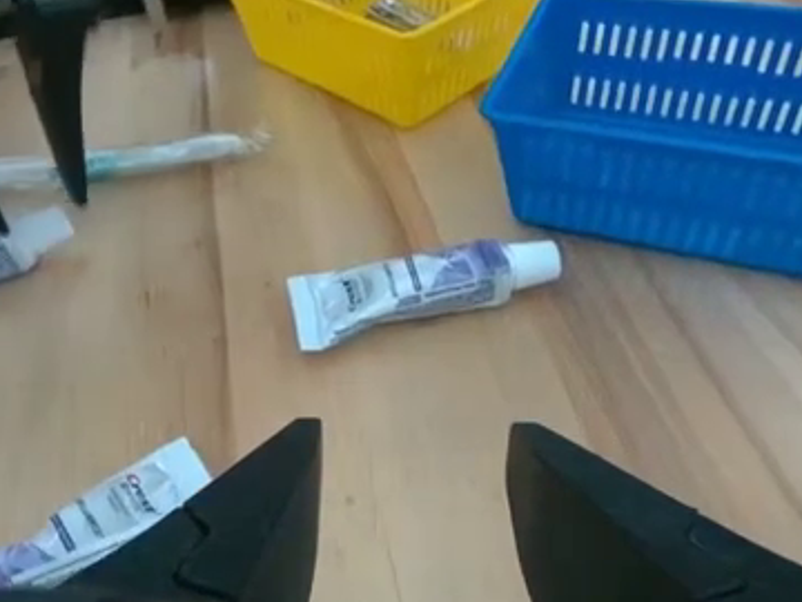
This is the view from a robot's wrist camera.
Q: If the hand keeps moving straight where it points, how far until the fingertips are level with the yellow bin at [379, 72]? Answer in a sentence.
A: The remaining forward travel before the fingers are even with the yellow bin at [379, 72] is 0.264 m.
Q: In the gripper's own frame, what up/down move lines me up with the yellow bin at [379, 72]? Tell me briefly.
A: Go 0.045 m up.
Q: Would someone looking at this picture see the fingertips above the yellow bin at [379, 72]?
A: No.
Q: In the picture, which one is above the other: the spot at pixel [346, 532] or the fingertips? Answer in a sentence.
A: In the picture, the fingertips are above the spot at pixel [346, 532].
